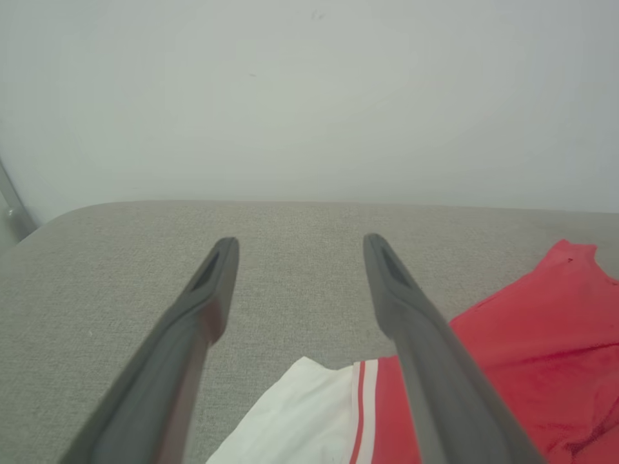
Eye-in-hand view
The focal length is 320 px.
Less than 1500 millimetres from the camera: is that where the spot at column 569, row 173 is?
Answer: yes
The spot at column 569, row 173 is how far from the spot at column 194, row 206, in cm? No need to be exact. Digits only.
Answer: 76
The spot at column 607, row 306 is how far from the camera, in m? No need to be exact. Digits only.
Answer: 0.29
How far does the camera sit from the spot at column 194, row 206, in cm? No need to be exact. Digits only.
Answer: 48
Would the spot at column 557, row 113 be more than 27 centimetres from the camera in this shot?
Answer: yes
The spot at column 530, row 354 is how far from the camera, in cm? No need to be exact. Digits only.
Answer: 25
